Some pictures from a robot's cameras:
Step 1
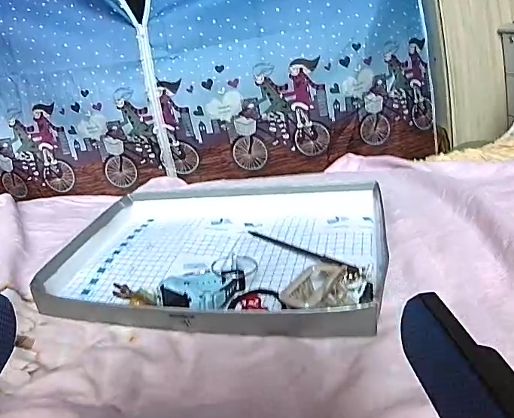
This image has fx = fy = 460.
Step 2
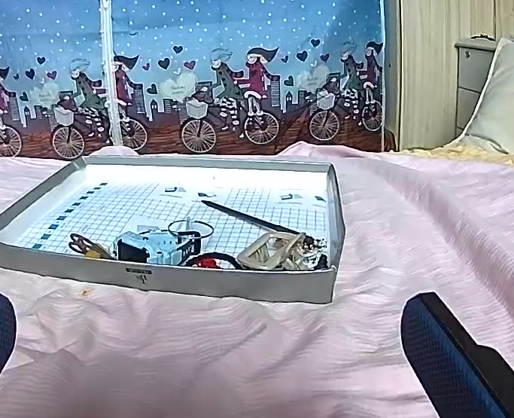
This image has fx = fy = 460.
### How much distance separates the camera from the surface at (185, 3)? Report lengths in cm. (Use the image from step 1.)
110.2 cm

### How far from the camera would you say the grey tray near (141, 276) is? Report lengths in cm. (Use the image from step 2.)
38.1 cm

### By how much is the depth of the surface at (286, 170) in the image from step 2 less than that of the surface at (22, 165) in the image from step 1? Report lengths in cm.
65.3 cm

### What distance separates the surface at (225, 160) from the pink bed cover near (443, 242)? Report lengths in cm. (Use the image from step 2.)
29.9 cm

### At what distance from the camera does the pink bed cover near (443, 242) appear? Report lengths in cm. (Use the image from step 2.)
42.6 cm

